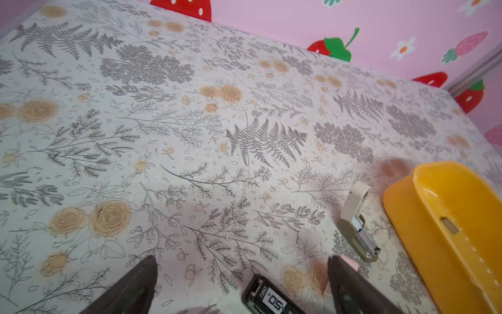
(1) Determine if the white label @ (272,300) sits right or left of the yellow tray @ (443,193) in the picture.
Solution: Left.
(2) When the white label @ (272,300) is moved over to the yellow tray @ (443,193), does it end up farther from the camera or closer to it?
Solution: Farther.
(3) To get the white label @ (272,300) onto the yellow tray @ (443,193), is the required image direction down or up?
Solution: Up.
